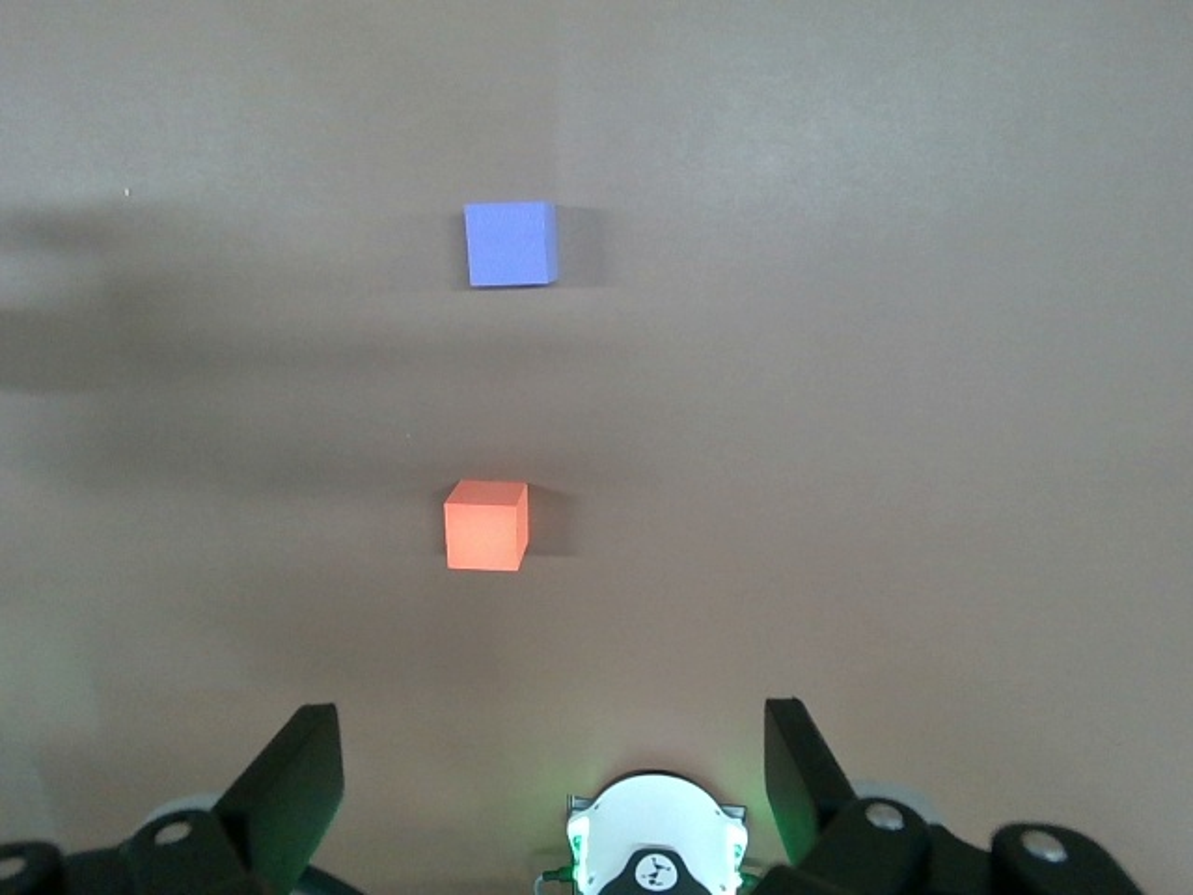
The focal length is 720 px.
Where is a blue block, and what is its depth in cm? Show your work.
Pixel: (511, 234)
Endpoints: (468, 246), (555, 242)
Size in pixels = √((555 − 468)² + (246 − 242)²) = 87 px
Actual size ≈ 6.6 cm
Depth = focal length × actual size ÷ size in pixels = 720 × 6.6 ÷ 87 = 54.6 cm
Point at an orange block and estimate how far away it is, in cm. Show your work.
Pixel: (487, 513)
Endpoints: (486, 481), (486, 569)
Size in pixels = 569 − 481 = 88 px
Actual size ≈ 7.8 cm
Depth = focal length × actual size ÷ size in pixels = 720 × 7.8 ÷ 88 = 63.8 cm
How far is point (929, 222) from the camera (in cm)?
56.3
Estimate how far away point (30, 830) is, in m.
0.844
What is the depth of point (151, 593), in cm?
72.9
